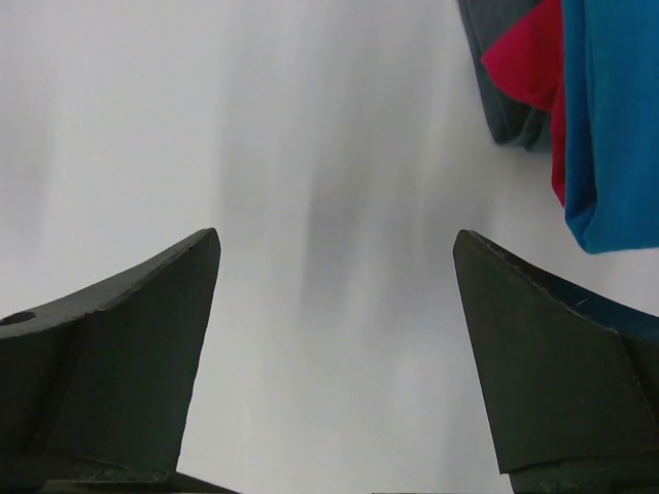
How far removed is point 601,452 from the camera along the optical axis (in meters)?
0.066

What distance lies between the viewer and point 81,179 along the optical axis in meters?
0.295

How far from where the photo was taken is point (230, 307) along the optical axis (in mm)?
259

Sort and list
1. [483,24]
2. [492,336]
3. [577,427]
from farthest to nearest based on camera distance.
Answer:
[483,24]
[492,336]
[577,427]

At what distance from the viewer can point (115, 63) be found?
29.6cm

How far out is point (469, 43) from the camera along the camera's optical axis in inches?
9.06

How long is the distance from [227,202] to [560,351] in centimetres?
22.5

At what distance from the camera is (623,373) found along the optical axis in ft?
0.202

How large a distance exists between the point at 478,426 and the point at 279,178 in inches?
7.47

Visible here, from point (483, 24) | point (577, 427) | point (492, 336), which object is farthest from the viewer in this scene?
point (483, 24)

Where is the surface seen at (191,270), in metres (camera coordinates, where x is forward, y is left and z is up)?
(0.113, 0.040, -0.008)

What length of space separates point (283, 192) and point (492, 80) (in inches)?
5.45

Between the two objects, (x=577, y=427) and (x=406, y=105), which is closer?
(x=577, y=427)

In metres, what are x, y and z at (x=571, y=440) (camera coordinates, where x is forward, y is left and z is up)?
(0.075, -0.047, -0.039)

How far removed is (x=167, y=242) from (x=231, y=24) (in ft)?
0.515

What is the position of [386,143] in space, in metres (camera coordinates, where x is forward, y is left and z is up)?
(0.241, -0.034, 0.061)

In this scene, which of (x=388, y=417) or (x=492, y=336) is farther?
(x=388, y=417)

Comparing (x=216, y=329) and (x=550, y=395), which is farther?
(x=216, y=329)

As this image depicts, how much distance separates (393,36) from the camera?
0.800 ft

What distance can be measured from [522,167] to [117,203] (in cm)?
27.1

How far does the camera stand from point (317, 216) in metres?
0.250

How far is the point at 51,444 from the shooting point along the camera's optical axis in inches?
2.48

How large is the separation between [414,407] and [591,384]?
0.570 feet
